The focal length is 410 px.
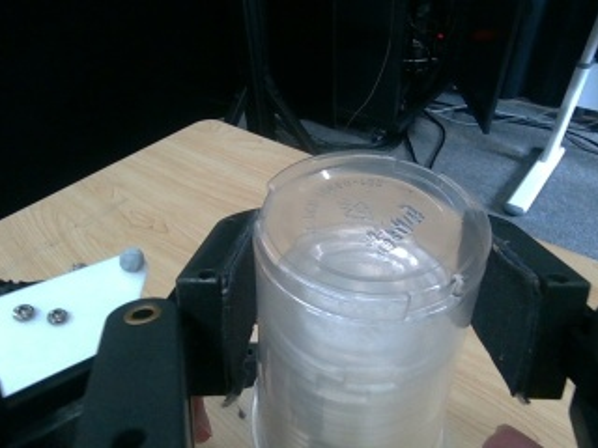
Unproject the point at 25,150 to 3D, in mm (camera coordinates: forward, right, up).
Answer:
(1075, -702, 190)

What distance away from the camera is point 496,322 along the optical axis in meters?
0.08

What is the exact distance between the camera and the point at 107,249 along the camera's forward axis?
1.292 feet

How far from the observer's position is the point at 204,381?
0.256ft

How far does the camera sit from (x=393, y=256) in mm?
80

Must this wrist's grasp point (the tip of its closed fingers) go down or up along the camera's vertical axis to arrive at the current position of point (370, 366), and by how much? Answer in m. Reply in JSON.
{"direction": "down", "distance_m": 0.022}

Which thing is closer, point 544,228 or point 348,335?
point 348,335

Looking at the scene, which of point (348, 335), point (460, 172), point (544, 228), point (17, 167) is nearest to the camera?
point (348, 335)

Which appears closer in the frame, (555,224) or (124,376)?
(124,376)

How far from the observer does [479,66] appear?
61.50 inches

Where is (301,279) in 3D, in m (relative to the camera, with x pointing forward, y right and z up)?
(0.075, 0.001, -0.010)

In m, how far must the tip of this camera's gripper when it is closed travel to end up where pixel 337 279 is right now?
0.04

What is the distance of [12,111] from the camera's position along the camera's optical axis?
3.338ft

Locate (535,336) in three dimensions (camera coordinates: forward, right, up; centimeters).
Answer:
(7.1, 4.3, -2.0)

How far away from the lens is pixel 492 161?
1580 millimetres

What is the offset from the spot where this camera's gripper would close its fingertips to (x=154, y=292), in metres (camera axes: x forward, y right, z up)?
(0.238, -0.137, -0.051)

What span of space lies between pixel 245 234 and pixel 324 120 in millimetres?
1596

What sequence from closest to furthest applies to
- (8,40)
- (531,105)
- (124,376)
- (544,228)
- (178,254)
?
(124,376), (178,254), (8,40), (544,228), (531,105)

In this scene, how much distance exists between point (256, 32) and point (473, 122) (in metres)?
1.06

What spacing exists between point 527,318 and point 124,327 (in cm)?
6.9

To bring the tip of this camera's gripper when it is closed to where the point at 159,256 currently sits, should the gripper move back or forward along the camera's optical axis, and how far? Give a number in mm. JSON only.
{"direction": "forward", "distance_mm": 272}

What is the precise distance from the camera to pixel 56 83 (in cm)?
106.9

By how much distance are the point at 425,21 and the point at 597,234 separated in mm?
1100

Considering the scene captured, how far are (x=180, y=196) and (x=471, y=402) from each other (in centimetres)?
34.5

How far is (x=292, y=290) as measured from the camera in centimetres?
7.6

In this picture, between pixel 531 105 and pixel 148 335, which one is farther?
pixel 531 105
